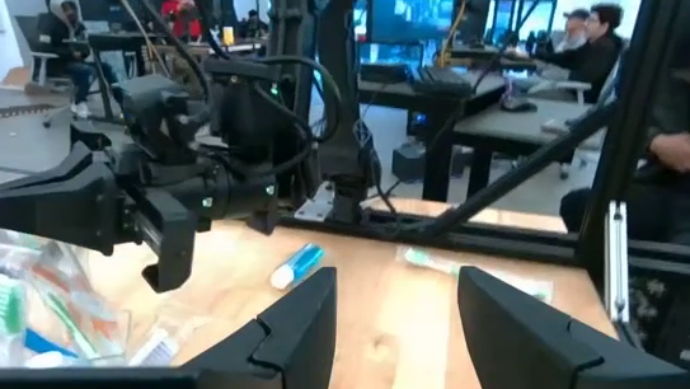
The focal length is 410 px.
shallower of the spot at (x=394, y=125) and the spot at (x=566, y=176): The spot at (x=394, y=125).
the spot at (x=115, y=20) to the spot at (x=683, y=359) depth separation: 3578 mm.
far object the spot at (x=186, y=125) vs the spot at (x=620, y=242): The spot at (x=620, y=242).
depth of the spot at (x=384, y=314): 480 mm.
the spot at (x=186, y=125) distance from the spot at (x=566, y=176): 3613 mm.
